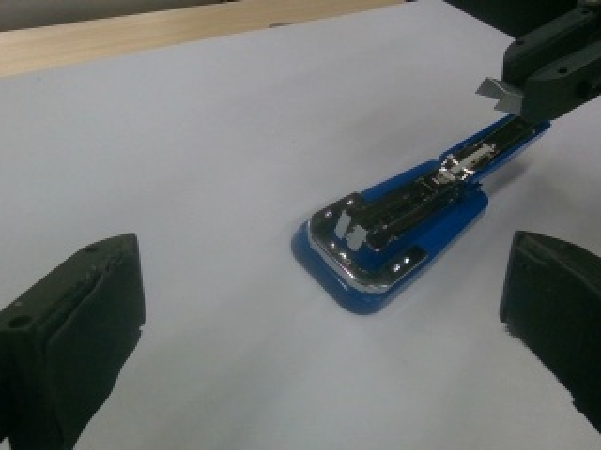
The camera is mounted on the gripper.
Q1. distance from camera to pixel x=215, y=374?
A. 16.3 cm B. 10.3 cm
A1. A

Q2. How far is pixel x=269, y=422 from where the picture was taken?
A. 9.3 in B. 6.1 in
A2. B

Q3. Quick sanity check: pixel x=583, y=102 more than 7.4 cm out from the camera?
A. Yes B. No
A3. A

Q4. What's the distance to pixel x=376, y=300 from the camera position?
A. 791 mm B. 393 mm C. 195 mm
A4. C

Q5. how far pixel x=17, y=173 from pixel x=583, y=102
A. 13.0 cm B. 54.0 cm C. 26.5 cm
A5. C

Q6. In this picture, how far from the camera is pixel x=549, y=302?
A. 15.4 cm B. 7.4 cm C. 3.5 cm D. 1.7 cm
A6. B

